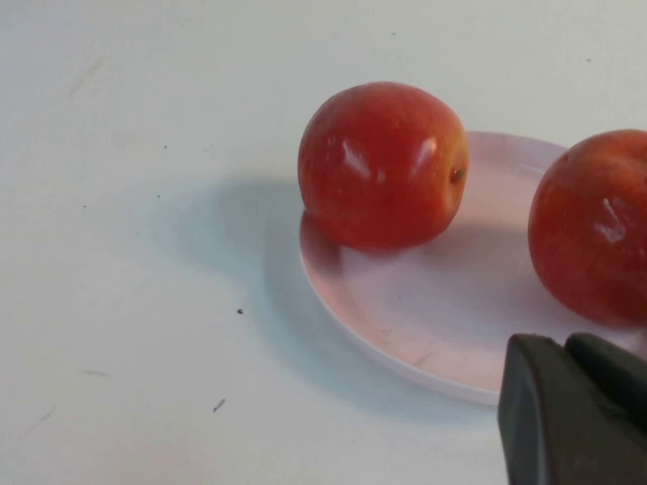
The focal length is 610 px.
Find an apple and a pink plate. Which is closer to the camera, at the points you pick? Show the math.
Apple: pixel (382, 149), depth: about 24.9 cm
Pink plate: pixel (435, 308), depth: about 27.7 cm
Depths: 24.9 < 27.7
Closer to the camera: apple
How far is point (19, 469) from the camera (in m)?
0.22
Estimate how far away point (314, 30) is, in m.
0.51
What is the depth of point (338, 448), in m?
0.23
